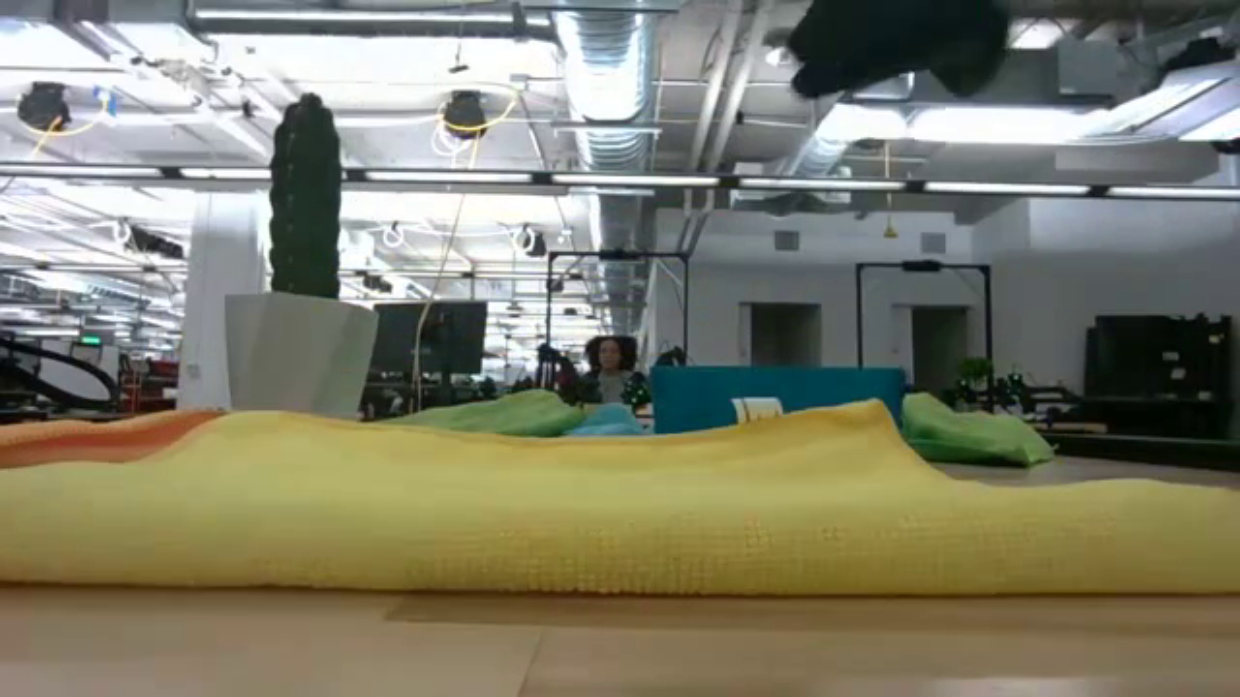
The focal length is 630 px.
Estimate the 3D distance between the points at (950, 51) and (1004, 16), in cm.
4.8
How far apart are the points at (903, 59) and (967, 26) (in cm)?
2.8
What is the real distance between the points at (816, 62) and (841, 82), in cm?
1.4
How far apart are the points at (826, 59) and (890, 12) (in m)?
0.045
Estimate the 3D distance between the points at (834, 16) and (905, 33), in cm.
5.2
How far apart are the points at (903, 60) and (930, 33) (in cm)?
1.6
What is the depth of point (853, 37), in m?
0.235
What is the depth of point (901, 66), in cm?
26.5
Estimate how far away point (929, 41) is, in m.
0.261
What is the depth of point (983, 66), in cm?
29.0
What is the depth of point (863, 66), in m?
0.265
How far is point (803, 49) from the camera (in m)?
0.239
